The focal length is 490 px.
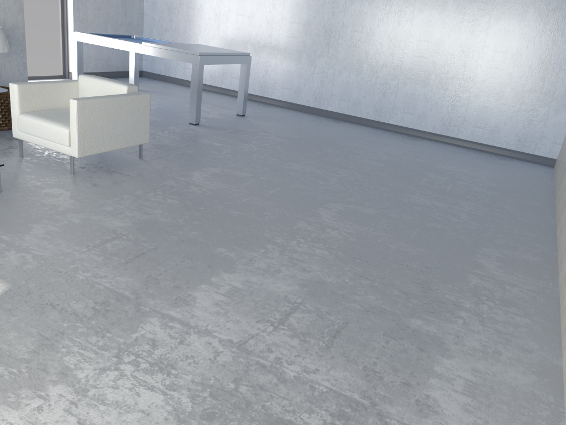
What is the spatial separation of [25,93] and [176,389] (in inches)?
122

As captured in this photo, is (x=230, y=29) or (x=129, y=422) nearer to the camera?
(x=129, y=422)

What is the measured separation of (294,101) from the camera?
25.9ft

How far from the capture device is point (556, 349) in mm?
2433

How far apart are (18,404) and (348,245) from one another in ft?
6.99

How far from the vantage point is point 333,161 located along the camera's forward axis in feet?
17.3

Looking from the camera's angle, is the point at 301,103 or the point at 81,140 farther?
the point at 301,103

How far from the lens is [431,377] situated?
2.10 meters

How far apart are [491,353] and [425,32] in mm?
5477

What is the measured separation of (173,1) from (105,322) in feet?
24.9

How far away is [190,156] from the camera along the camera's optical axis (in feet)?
15.5

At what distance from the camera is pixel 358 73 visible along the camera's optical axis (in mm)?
7296

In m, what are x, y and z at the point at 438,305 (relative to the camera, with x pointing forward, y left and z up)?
(2.68, -0.85, -0.51)

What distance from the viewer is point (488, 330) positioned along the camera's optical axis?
2.51 m

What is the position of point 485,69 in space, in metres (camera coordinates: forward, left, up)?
(6.50, -2.69, 1.89)

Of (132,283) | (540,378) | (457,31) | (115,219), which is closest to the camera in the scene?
(540,378)

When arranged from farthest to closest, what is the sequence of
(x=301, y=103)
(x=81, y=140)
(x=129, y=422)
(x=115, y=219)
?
(x=301, y=103)
(x=81, y=140)
(x=115, y=219)
(x=129, y=422)

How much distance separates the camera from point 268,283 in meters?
2.67

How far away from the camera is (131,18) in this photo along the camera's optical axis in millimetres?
8553

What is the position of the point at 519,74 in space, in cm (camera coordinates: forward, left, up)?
(634, -306, 178)

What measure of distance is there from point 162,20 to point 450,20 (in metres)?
4.91

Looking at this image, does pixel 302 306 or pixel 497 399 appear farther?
pixel 302 306

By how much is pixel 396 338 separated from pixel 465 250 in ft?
4.53
